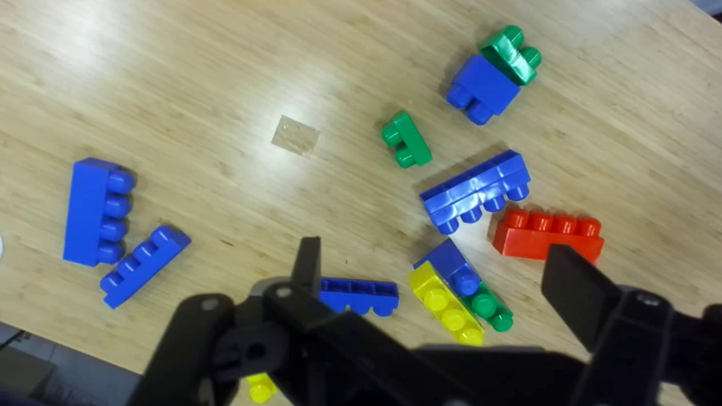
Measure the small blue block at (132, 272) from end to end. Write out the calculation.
Physical size ≈ 12.4 cm
Edge pixels: (105, 297), (178, 231)
Apparent size = sqrt((178 - 105)^2 + (297 - 231)^2) = 98 px
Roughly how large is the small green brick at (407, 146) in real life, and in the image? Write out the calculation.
Physical size ≈ 6.3 cm
Edge pixels: (391, 118), (418, 165)
Apparent size = sqrt((418 - 391)^2 + (165 - 118)^2) = 54 px
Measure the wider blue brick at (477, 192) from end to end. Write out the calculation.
Physical size ≈ 12.8 cm
Edge pixels: (429, 217), (526, 168)
Apparent size = sqrt((526 - 429)^2 + (217 - 168)^2) = 109 px
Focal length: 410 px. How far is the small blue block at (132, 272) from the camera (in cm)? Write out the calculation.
Depth = focal length * physical size / apparent size = 410 * 12.4 / 98 = 51.9 cm
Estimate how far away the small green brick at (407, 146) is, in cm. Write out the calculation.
Depth = focal length * physical size / apparent size = 410 * 6.3 / 54 = 47.8 cm
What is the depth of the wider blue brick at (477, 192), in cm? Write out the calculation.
Depth = focal length * physical size / apparent size = 410 * 12.8 / 109 = 48.1 cm
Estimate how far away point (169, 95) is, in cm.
47.8
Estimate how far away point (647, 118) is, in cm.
51.0
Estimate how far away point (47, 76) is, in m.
0.466
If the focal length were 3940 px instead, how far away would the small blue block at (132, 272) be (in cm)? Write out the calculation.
Depth = focal length * physical size / apparent size = 3940 * 12.4 / 98 = 498.5 cm
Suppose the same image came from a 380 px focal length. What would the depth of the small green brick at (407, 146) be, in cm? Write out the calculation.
Depth = focal length * physical size / apparent size = 380 * 6.3 / 54 = 44.3 cm
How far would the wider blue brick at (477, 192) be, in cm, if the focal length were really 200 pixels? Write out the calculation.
Depth = focal length * physical size / apparent size = 200 * 12.8 / 109 = 23.5 cm
